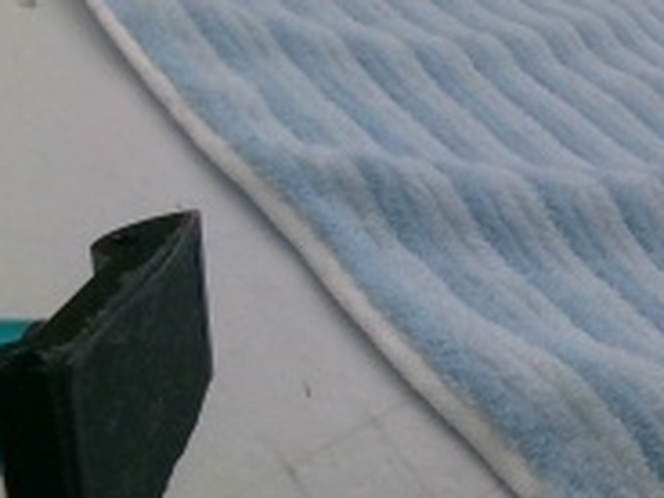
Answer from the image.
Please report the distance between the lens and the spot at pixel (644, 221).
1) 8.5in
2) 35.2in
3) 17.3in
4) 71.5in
1
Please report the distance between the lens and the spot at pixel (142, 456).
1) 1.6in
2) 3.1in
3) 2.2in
2
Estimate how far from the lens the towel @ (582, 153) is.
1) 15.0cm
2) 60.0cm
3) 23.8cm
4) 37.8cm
3
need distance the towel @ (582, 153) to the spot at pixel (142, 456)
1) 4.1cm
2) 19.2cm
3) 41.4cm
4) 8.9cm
2
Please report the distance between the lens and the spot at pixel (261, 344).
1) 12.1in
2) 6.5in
2
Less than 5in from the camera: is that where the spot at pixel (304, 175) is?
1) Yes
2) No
2
